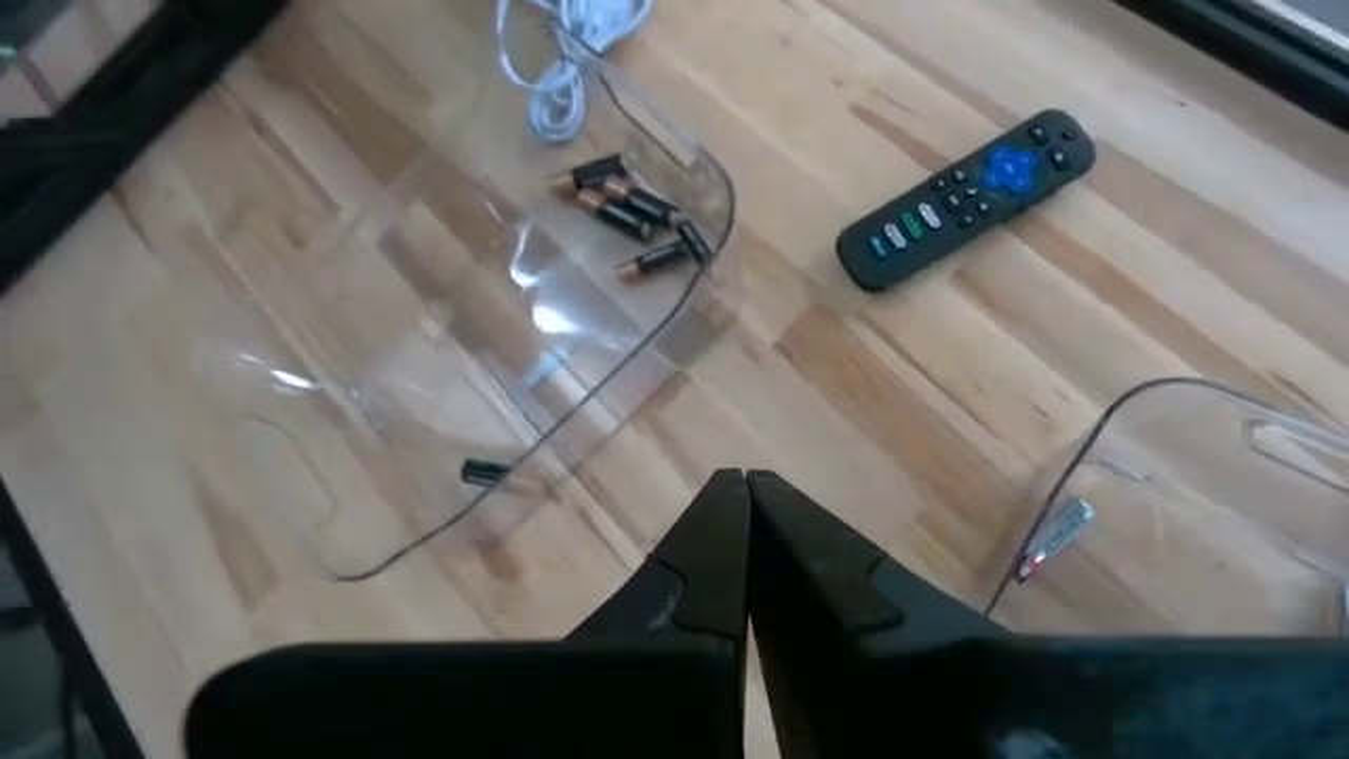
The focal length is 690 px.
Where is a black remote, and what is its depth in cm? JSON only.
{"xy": [1000, 180], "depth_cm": 35.8}
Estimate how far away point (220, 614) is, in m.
0.430
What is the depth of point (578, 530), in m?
0.391
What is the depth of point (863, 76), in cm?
41.0
